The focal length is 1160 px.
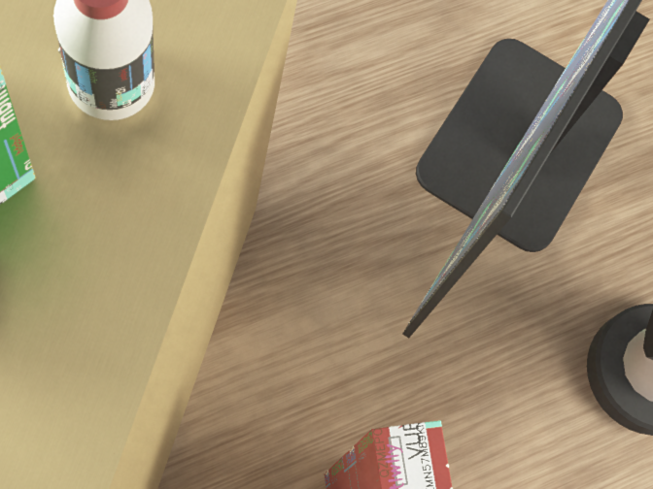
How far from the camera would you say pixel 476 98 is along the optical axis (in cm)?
131.4

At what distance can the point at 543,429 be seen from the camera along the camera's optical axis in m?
1.216

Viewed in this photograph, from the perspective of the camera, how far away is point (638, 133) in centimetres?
133.7

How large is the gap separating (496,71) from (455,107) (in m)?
0.068

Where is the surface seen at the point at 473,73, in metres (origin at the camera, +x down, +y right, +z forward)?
(-0.197, 0.169, 1.334)

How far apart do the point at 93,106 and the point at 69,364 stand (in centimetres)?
15.3

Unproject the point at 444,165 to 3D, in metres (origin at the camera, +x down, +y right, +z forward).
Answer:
(-0.087, 0.130, 1.283)

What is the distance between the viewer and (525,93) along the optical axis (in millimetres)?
1323

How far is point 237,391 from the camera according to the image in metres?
1.188

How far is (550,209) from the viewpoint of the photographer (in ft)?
4.210

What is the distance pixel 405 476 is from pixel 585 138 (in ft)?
1.880

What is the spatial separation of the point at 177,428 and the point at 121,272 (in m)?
0.500

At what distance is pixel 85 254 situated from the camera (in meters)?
0.669

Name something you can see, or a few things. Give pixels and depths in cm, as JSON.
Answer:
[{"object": "monitor", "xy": [500, 128], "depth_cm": 130.6}]

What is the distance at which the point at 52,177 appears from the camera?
26.80 inches

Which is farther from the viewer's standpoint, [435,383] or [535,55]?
[535,55]
